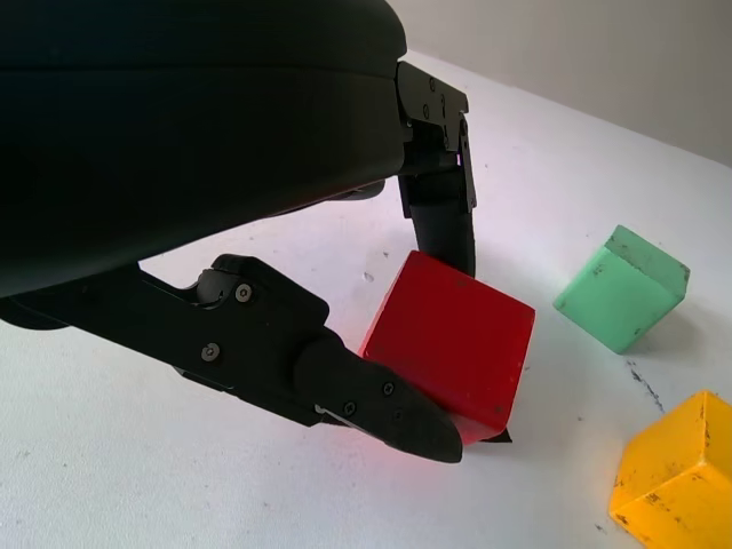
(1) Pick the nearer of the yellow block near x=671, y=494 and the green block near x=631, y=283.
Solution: The yellow block
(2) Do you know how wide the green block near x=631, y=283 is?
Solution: 5.7 centimeters
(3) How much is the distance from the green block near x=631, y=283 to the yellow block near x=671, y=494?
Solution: 10.4 centimeters
